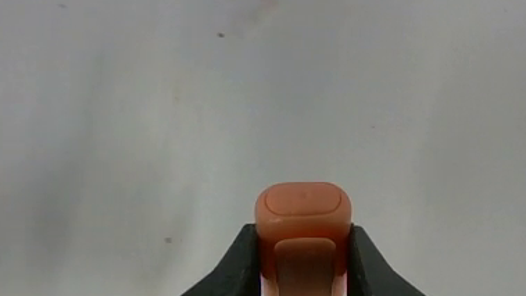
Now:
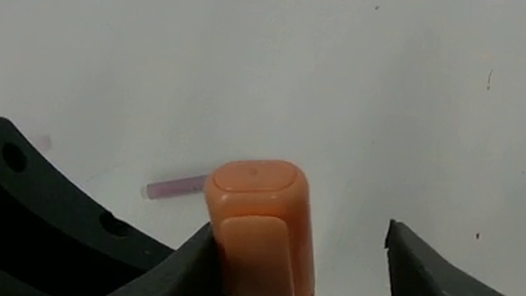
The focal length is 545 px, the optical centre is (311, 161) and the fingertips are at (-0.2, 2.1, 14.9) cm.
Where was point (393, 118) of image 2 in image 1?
[86, 130]
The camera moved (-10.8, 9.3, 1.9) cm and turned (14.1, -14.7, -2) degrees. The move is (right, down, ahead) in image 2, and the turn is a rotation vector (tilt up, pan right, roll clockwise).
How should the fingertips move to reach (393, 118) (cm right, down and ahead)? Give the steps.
In image 1: (86, 130)
Lens distortion: small
With the camera's turn undone = (86, 130) rotated by (-14.1, 14.7, 2) degrees = (234, 258)
Shift in x = 234 − 393 = -159 px
Pixels from centre = 234 − 311 = -77 px
Depth = (focal length × move right − pixels from centre × move ahead) ÷ shift = (545 × (-10.8) − (-77) × 1.9) ÷ (-159) = (-5886 − (-146.3)) ÷ (-159) = -5739.7 ÷ (-159) = 36.1 cm
Right of the camera = (x − centre x) × depth ÷ focal length = (393 − 311) × 36.1 ÷ 545 = 5.4 cm
Down from the camera = (y − centre y) × depth ÷ focal length = (118 − 161) × 36.1 ÷ 545 = -2.8 cm
Offset = (right, down, depth) − fingertips = (5.4, -2.8, 36.1) − (-0.2, 2.1, 14.9) = (5.6, -4.9, 21.2) cm
Would the fingertips close on that exact spot? no
